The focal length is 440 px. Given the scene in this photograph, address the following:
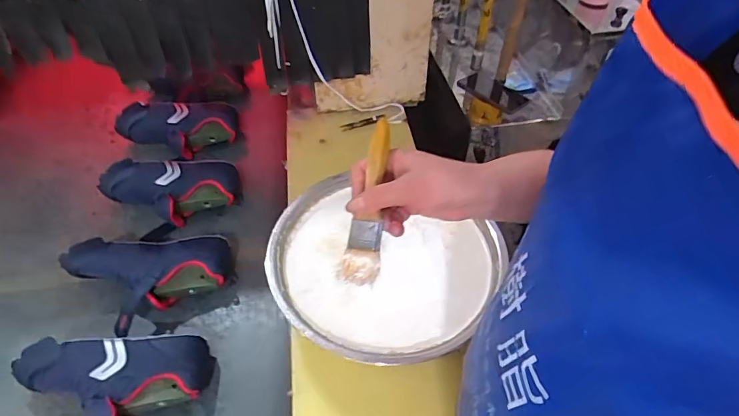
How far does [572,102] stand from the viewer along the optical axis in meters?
1.067

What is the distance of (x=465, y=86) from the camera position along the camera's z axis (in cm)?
112.6

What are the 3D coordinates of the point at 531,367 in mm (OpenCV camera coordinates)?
(90, 89, 245)

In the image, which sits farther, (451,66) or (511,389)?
(451,66)

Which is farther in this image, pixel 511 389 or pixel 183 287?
pixel 183 287

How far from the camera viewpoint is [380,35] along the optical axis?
2.880ft

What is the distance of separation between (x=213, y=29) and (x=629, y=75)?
793 millimetres

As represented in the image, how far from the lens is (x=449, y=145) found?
132.6 centimetres

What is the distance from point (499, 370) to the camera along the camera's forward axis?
0.921 ft

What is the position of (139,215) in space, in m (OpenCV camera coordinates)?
(-0.457, 0.014, 0.875)

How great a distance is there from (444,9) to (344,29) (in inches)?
25.32

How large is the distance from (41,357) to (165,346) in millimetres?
163

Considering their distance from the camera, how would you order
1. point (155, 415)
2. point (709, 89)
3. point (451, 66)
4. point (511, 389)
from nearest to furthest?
point (709, 89) < point (511, 389) < point (155, 415) < point (451, 66)

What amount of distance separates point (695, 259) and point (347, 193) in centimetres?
60.7

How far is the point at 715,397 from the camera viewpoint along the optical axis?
15.1 cm

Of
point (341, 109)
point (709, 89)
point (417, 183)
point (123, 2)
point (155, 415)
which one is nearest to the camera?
point (709, 89)

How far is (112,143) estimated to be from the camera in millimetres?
1062

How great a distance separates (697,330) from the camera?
0.527 ft

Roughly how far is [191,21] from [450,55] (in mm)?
778

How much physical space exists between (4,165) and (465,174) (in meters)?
1.123

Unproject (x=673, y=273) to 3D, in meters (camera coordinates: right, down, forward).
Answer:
(0.118, 0.025, 0.170)

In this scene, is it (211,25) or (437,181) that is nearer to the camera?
(437,181)

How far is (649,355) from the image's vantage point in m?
0.176
